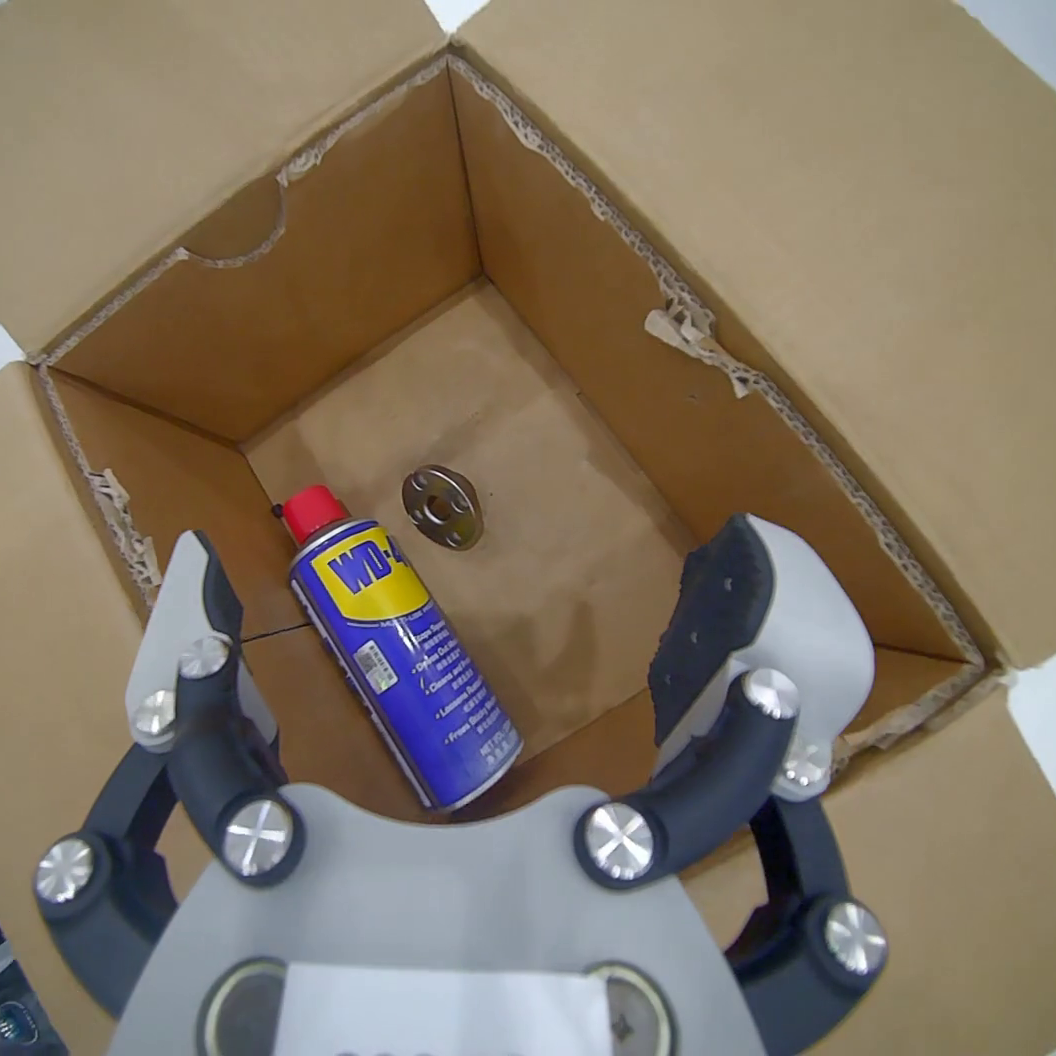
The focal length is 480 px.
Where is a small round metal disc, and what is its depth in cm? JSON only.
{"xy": [439, 506], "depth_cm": 29.7}
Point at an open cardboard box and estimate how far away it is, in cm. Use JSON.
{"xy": [737, 200], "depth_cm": 15.2}
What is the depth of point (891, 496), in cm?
14.1
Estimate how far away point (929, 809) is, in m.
0.131
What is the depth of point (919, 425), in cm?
13.7
